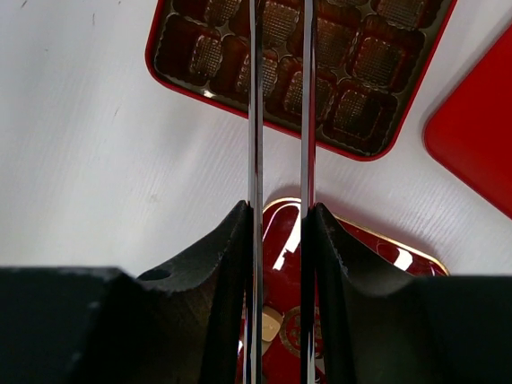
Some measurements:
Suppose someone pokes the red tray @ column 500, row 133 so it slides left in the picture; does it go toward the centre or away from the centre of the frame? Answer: toward the centre
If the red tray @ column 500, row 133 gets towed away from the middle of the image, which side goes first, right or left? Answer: right
